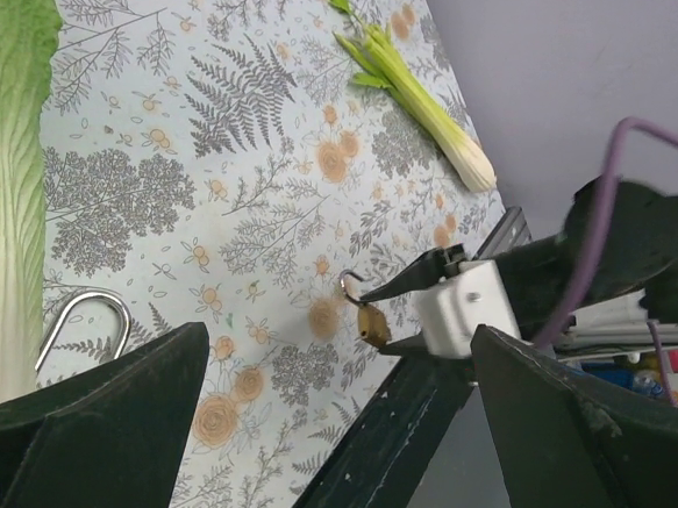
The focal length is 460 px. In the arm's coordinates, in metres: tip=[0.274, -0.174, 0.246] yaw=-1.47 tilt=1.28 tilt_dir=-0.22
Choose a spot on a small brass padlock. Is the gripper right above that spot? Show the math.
Small brass padlock: pixel (375, 334)
Going straight down, the gripper lands at: (94, 365)
Gap right in the picture ≈ 0.202 m
Gap up in the picture ≈ 0.036 m
Picture right, in the arm's axes = (cos(yaw), sin(yaw)) = (cos(-1.47), sin(-1.47)) = (0.101, -0.995)
Picture up, in the arm's axes = (-sin(yaw), cos(yaw)) = (0.995, 0.101)
Move = gap right · picture right + gap up · picture up = 0.202 · (0.101, -0.995) + 0.036 · (0.995, 0.101) = (0.056, -0.197) m
New position = tip + move = (0.274, -0.174) + (0.056, -0.197) = (0.330, -0.371) m
Length of the move = √(0.056² + (-0.197)²) = 0.205 m
Lined up (within 0.02 m)? 0.205 ≥ 0.02, so no
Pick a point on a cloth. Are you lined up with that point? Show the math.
Cloth: pixel (222, 176)
Going straight down, the gripper lands at: (94, 365)
Gap right in the picture ≈ 0.079 m
Gap up in the picture ≈ 0.166 m
Picture right, in the arm's axes = (cos(yaw), sin(yaw)) = (cos(-1.47), sin(-1.47)) = (0.101, -0.995)
Picture up, in the arm's axes = (-sin(yaw), cos(yaw)) = (0.995, 0.101)
Move = gap right · picture right + gap up · picture up = 0.079 · (0.101, -0.995) + 0.166 · (0.995, 0.101) = (0.173, -0.062) m
New position = tip + move = (0.274, -0.174) + (0.173, -0.062) = (0.447, -0.236) m
Length of the move = √(0.173² + (-0.062)²) = 0.184 m
Lined up (within 0.02 m)? 0.184 ≥ 0.02, so no
